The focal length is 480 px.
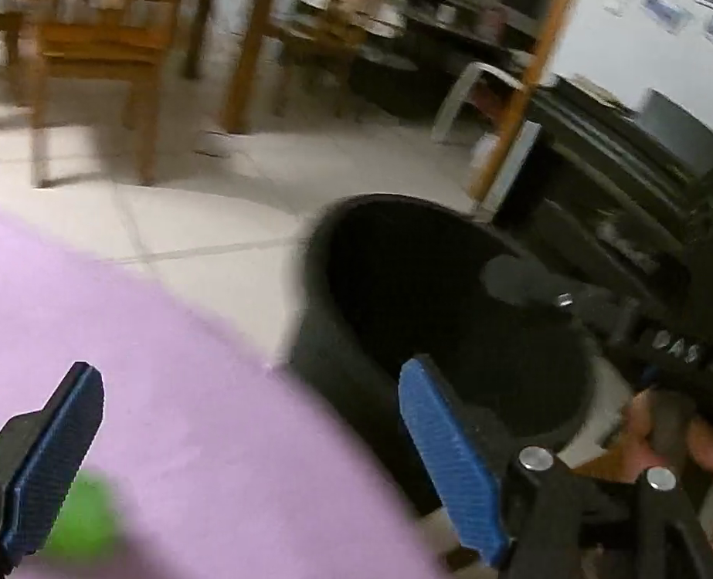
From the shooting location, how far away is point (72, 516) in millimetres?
127

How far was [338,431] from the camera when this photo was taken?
0.746 feet

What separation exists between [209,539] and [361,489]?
0.239 feet

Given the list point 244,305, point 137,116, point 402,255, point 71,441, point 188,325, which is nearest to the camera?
point 71,441

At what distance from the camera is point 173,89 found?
230.2cm

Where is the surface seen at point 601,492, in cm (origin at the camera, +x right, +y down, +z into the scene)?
(4.9, 3.9, 7.8)

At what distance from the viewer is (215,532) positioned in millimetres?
168

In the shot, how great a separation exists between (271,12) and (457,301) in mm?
1776

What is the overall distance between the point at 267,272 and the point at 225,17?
223.4cm

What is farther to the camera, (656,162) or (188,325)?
(656,162)

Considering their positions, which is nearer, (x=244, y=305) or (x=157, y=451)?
(x=157, y=451)

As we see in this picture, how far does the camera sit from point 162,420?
19.6 centimetres

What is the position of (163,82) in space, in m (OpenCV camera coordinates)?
(-1.048, -1.160, 2.332)

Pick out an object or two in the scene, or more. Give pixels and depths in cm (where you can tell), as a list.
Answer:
- black piano [648, 176]: 138.7 cm
- black trash bin [339, 315]
- pink tablecloth [185, 346]: 23.1 cm

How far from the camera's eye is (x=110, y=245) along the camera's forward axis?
1.29 m

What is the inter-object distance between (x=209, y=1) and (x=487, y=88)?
1.90 metres

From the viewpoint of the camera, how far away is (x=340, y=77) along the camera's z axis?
9.316 feet

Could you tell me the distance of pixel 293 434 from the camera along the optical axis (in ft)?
0.71
